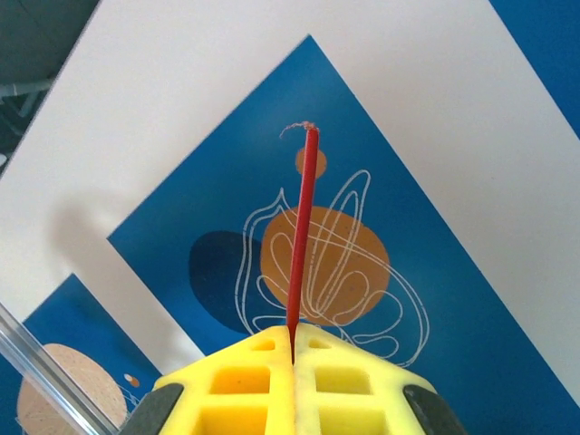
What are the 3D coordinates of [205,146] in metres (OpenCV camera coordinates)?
(-0.097, -0.083, 0.415)

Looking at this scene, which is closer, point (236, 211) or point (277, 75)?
point (277, 75)

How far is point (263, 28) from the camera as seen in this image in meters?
0.342

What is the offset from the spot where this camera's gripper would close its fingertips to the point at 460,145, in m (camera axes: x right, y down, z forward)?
(0.155, -0.099, 0.227)

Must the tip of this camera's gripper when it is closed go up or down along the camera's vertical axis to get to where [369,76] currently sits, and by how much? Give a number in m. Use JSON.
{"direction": "up", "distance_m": 0.163}

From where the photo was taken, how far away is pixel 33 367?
2.339 feet

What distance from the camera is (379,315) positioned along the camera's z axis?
422 mm

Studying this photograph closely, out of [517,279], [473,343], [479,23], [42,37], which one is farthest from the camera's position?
[42,37]

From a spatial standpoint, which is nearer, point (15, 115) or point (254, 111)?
point (254, 111)

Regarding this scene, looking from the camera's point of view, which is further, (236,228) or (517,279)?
(236,228)

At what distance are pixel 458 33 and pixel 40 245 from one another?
67.4 centimetres

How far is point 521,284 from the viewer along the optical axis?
0.349m

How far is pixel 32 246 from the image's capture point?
612mm

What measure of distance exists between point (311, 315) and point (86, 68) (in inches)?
16.34

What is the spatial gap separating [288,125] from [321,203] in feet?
0.297

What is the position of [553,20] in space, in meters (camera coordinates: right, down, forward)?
(0.199, -0.148, 0.266)

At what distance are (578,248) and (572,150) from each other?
0.092m

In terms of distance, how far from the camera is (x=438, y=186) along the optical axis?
0.342m

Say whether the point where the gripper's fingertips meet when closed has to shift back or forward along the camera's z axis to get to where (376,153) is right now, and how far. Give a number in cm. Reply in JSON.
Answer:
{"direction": "forward", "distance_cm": 25.6}

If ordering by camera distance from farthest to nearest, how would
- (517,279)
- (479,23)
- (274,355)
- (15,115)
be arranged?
1. (15,115)
2. (517,279)
3. (479,23)
4. (274,355)

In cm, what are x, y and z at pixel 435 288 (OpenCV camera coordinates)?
(15.9, 7.7, 38.3)

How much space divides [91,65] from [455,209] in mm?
447

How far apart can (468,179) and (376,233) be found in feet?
0.343

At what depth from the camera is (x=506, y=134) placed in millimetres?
305

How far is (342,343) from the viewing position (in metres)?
0.080

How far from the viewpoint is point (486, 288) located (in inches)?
14.34

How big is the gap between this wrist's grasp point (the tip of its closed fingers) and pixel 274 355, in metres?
0.020
